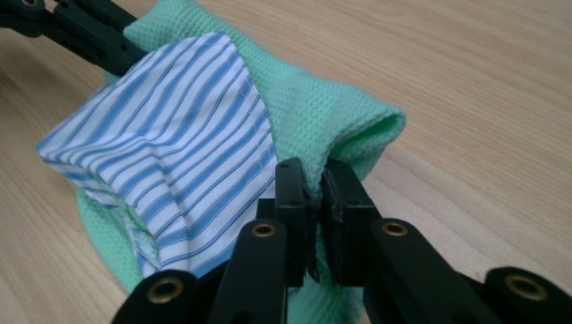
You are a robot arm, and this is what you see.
additional distance the point at (456,23) beyond the point at (194,220): 0.089 meters
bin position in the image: bin not visible
striped cloth pixel: (182,128)
